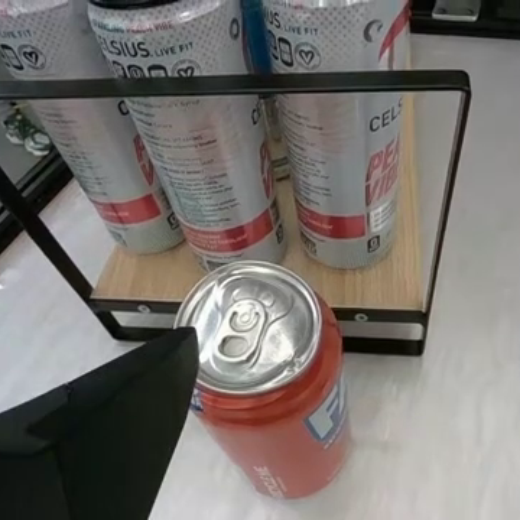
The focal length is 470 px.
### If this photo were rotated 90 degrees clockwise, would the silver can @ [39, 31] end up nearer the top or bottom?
Top.

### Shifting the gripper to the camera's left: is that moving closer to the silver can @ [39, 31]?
Yes.

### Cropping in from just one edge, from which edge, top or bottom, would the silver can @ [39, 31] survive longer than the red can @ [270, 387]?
Bottom.

